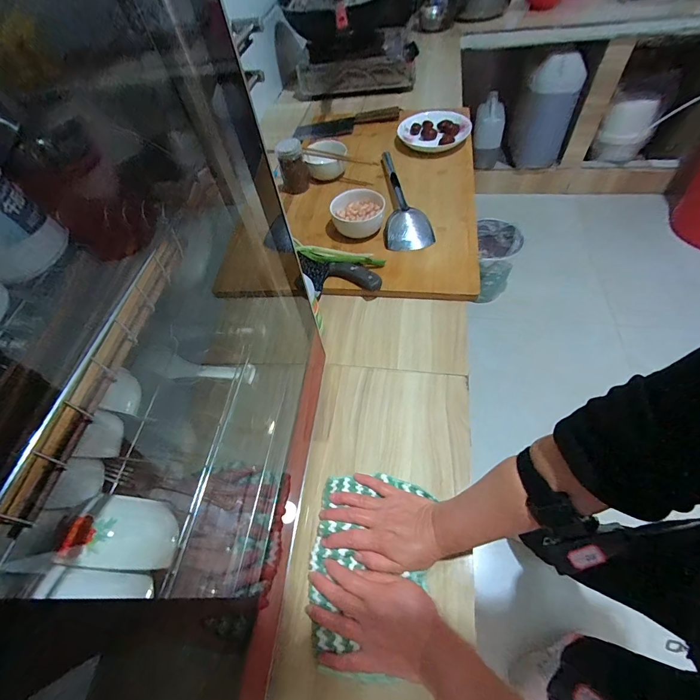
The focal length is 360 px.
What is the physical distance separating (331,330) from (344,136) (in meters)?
0.64

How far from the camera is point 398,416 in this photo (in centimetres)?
53.4

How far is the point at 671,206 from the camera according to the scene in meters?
1.70

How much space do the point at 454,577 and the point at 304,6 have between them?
56.33 inches

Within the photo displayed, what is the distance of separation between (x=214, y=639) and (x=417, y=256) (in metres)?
0.63

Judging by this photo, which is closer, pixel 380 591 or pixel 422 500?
pixel 380 591

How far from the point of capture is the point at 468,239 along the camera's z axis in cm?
70.3

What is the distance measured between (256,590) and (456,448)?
0.30 meters

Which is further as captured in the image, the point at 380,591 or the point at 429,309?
the point at 429,309

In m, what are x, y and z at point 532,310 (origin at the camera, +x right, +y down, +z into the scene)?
(0.770, -0.166, 1.512)

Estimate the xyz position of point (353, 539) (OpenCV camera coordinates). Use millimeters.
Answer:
(4, 222, 419)

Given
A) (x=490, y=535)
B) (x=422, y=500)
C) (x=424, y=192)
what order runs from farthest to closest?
(x=424, y=192)
(x=422, y=500)
(x=490, y=535)

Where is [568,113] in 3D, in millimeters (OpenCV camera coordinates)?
(1004, -1084, 1642)

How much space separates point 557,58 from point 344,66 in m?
0.94

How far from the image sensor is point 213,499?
44.2 centimetres

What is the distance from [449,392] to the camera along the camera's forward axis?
21.01 inches

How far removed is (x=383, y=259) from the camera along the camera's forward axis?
660mm

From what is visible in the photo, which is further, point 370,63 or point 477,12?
point 477,12

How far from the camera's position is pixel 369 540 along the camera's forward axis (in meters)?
0.41

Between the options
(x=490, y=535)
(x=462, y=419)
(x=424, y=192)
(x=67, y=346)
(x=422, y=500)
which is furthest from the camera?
(x=424, y=192)

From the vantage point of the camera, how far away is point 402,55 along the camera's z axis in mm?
1084

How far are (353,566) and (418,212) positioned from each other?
60.9 centimetres

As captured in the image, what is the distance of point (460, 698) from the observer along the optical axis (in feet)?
0.98
